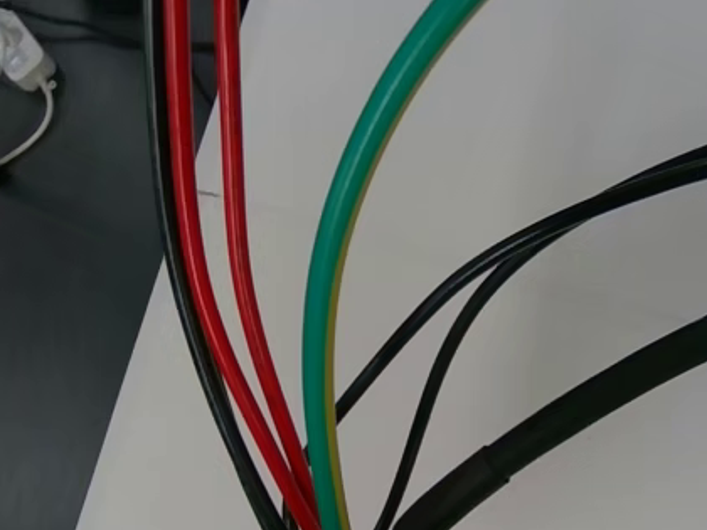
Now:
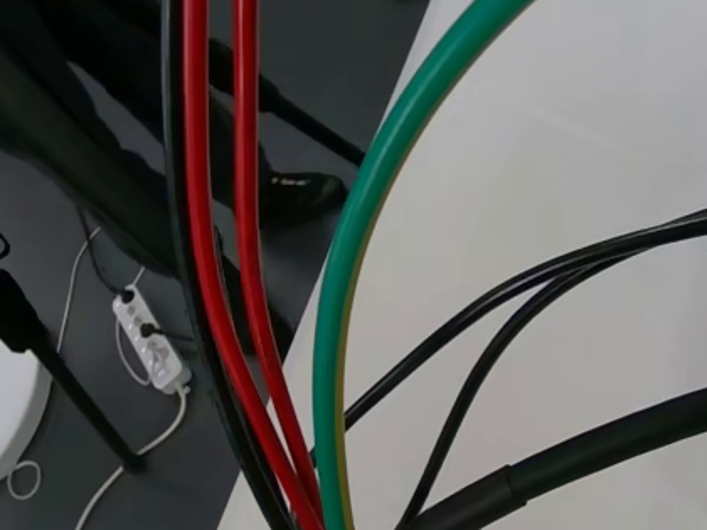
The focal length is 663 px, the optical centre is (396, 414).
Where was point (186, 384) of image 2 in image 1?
[50, 78]
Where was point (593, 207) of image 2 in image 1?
out of view
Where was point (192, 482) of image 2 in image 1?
[73, 199]
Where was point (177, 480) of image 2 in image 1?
[53, 197]
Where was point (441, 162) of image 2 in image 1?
out of view
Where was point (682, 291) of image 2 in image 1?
out of view
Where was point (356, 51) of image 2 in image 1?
out of view
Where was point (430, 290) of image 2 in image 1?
out of view
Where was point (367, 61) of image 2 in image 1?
out of view
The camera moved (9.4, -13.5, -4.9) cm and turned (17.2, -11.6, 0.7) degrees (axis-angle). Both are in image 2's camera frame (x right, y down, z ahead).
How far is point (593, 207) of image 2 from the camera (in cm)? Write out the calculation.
Match in image 1: out of view, so can't triangulate
Depth by eye ≈ 37.1 cm
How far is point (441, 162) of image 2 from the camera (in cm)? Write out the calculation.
Match in image 1: out of view, so can't triangulate
Depth by eye ≈ 42.2 cm
